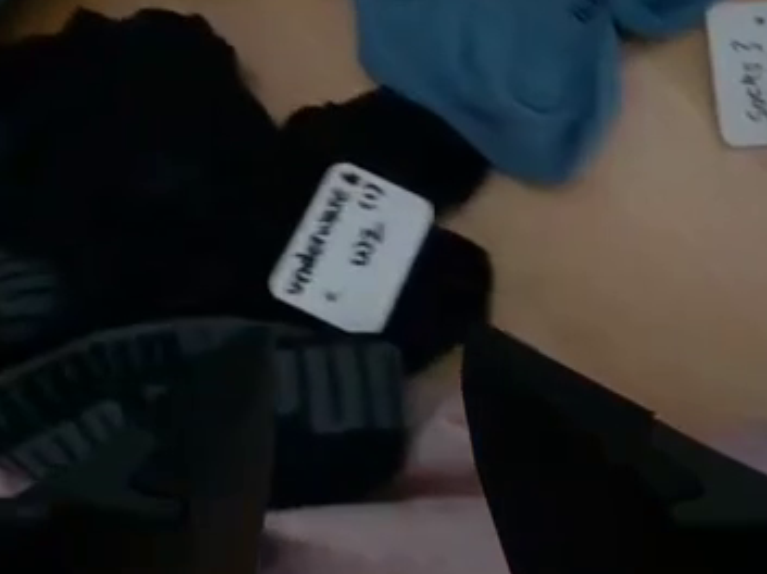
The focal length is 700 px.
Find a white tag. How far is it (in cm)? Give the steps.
Pixel: (346, 261)
Endpoints: (320, 318), (384, 178)
Apparent span = √((384 − 320)² + (318 − 178)²) = 154 px
Physical span ≈ 5.0 cm
Depth = focal length × physical span ÷ apparent span = 700 × 5.0 ÷ 154 = 22.7 cm
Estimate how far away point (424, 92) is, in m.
0.253
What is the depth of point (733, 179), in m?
0.232
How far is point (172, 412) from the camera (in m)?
0.074
